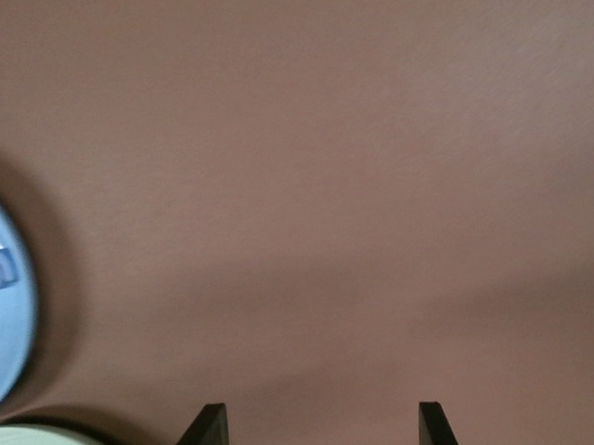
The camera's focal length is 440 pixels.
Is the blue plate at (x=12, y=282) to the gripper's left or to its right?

Left, that's it.

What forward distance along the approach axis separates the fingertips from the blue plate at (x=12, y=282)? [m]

I'd say 0.118 m.

